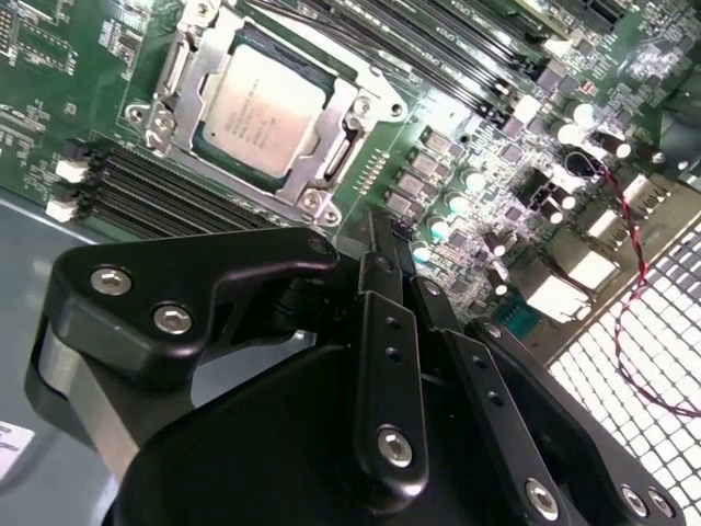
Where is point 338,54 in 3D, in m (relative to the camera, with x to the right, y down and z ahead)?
(-0.004, -0.081, 0.170)

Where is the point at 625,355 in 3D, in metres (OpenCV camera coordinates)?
(0.108, 0.037, 0.167)

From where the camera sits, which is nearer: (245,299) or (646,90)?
(245,299)

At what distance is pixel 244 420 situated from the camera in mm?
65

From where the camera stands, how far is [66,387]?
74 millimetres

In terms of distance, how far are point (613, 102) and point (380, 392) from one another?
0.174 meters

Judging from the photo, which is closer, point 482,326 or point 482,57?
point 482,326

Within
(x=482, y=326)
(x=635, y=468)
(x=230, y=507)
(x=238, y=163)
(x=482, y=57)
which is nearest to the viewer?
(x=230, y=507)

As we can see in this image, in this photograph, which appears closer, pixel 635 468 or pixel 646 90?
pixel 635 468

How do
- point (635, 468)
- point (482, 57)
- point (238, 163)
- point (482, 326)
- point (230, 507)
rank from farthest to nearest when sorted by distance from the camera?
point (238, 163) > point (482, 57) > point (482, 326) > point (635, 468) > point (230, 507)

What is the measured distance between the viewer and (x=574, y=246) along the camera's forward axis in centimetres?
19.1

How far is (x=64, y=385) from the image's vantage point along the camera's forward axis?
7.4 centimetres

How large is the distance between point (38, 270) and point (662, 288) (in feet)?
0.819

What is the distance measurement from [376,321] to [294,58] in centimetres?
12.4

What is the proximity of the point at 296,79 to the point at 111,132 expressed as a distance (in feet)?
0.281

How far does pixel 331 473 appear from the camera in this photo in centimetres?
6.3

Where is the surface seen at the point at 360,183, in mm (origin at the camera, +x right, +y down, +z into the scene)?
(5, -35, 197)

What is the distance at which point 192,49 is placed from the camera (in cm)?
16.5

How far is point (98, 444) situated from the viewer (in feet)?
0.226

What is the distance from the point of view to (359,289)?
0.350ft

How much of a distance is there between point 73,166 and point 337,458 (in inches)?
6.77

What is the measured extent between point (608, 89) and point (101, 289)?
0.644ft

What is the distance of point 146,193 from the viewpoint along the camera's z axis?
0.642 ft
